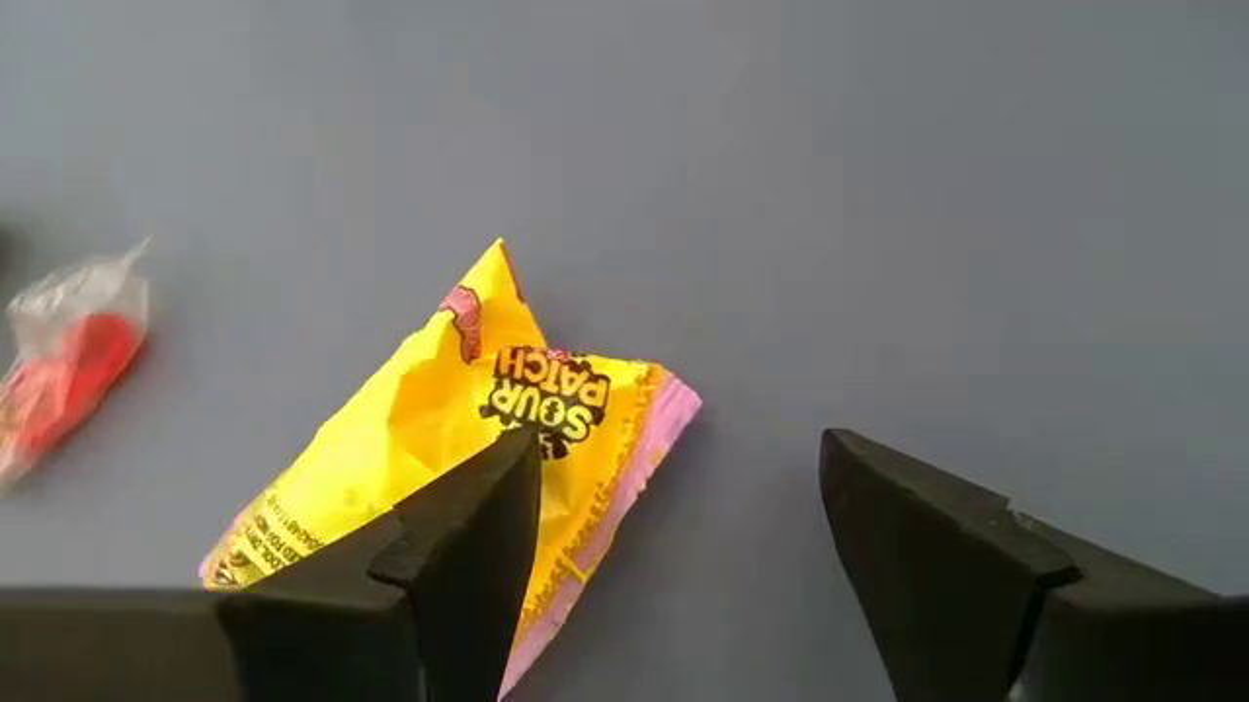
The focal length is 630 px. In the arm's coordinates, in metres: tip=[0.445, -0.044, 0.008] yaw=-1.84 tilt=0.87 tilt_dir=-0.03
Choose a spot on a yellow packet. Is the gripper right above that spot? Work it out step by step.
Yellow packet: pixel (475, 379)
Going straight down, the gripper lands at: (696, 481)
Gap right in the picture ≈ -0.034 m
Gap up in the picture ≈ 0.014 m
Picture right, in the arm's axes = (cos(yaw), sin(yaw)) = (cos(-1.84), sin(-1.84)) = (-0.266, -0.964)
Picture up, in the arm's axes = (-sin(yaw), cos(yaw)) = (0.964, -0.266)
Move = gap right × picture right + gap up × picture up = -0.034 × (-0.266, -0.964) + 0.014 × (0.964, -0.266) = (0.023, 0.029) m
Goal = tip + move = (0.445, -0.044) + (0.023, 0.029) = (0.468, -0.015) m
Length of the move = √(0.023² + 0.029²) = 0.037 m
Lined up (within 0.02 m)? 0.037 ≥ 0.02, so no
